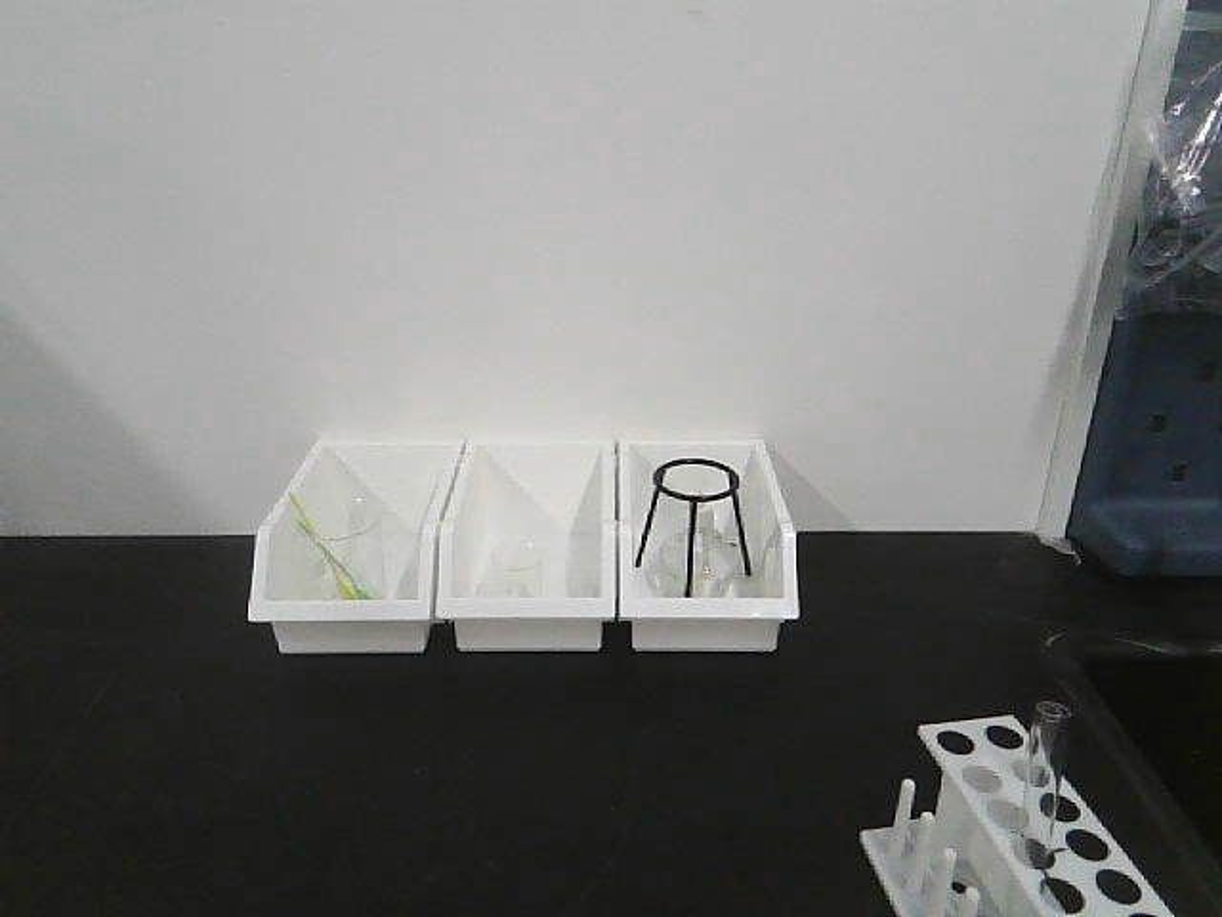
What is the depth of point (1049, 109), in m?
0.86
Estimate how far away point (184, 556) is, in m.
0.99
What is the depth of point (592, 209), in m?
0.89
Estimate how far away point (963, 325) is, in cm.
95.1
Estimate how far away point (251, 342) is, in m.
0.95
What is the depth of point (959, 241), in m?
0.91
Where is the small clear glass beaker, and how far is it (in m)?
(518, 558), 0.972 m
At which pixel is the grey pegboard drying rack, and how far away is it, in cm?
(1148, 497), 98.2 cm
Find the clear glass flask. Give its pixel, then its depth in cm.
(715, 556), 91.3 cm
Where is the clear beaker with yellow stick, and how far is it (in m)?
(350, 547), 0.994 m
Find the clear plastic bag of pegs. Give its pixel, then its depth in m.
(1173, 274), 0.823 m
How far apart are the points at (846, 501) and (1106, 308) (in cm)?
31.5
